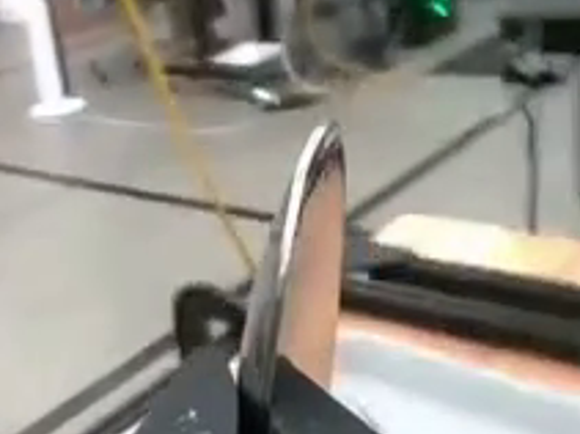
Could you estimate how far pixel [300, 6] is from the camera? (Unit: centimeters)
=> 506.7
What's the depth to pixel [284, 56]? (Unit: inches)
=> 189.8
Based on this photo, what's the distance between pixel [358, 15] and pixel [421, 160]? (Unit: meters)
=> 1.921
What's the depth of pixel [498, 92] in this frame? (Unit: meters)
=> 4.304
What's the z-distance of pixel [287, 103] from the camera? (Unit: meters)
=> 4.485
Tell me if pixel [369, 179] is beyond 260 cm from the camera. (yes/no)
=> Yes.
